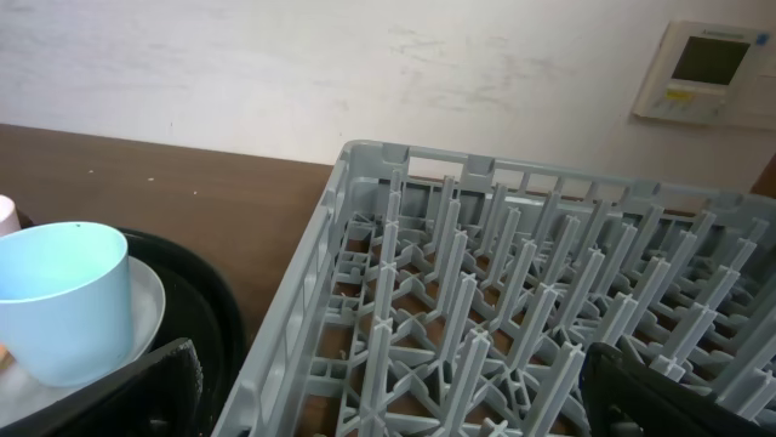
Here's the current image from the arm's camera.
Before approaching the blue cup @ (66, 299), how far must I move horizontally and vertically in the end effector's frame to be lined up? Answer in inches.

6.6 in to the left / 2.1 in down

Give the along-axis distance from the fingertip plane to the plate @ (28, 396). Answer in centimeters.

10.1 cm

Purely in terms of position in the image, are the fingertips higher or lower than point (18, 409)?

higher

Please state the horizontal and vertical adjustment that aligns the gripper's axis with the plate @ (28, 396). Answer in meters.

0.221 m to the left / 0.130 m down

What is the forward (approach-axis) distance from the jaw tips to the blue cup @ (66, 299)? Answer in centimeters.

9.6 cm

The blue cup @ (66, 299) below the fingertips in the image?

no

